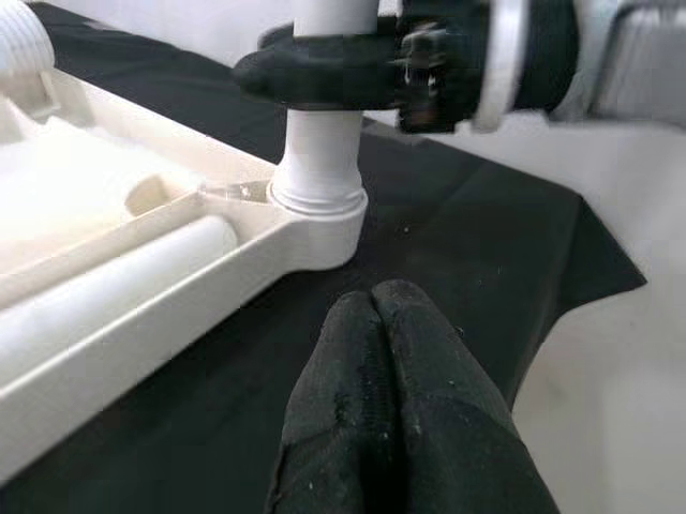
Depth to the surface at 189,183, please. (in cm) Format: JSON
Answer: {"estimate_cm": 28.8}
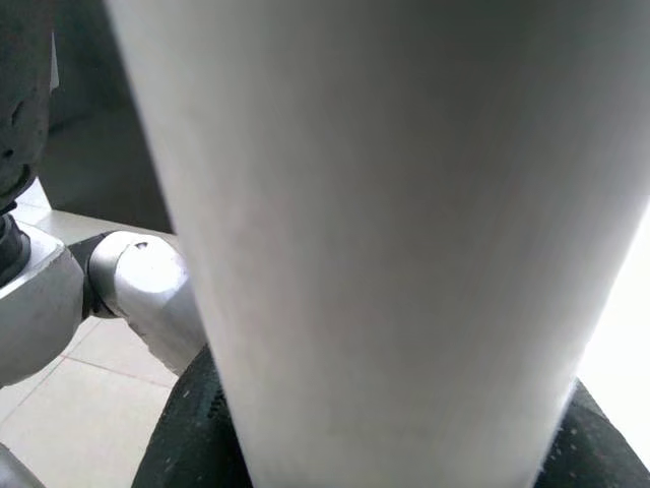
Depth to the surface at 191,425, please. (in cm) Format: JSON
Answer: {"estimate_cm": 6.3}
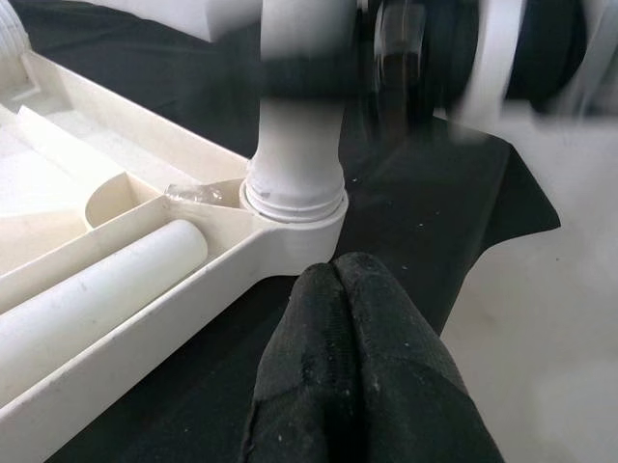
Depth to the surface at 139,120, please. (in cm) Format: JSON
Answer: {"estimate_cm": 29.6}
